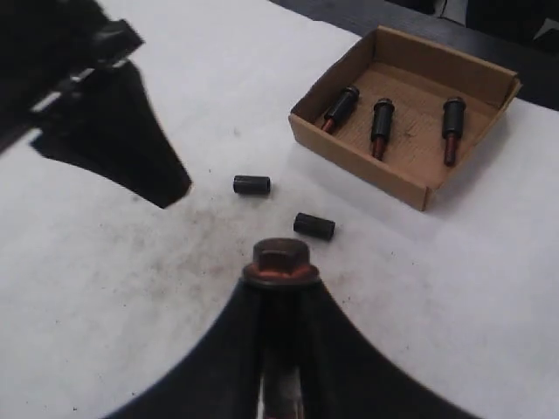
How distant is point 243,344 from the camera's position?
8.2 cm

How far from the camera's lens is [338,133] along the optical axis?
441 mm

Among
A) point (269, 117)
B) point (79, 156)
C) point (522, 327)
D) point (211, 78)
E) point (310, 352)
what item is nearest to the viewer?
point (310, 352)

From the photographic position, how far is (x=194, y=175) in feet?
1.465

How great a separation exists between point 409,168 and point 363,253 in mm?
97

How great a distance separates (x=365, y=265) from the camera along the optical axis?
36.2 cm

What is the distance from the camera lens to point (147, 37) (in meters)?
0.591

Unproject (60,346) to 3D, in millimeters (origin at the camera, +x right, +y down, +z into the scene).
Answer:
(-187, 134, 369)

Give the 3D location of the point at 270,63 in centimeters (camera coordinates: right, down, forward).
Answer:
(-1.2, -15.4, 52.0)

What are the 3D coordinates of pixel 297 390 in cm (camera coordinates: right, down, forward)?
(0.4, 5.2, 11.1)

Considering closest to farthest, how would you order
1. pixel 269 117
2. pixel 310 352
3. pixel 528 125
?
pixel 310 352 → pixel 528 125 → pixel 269 117

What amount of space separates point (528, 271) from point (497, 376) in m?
0.087

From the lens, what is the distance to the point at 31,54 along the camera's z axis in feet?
0.603

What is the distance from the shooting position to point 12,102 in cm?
17.1

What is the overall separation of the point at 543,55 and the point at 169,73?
1.398ft

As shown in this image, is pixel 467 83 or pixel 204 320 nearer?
pixel 204 320

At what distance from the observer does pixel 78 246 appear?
16.62 inches

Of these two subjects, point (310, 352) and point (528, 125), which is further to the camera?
point (528, 125)

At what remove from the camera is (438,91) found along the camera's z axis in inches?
17.67

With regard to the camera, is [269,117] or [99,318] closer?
[99,318]

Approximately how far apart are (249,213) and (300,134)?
0.308 feet

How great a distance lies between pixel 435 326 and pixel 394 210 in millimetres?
105
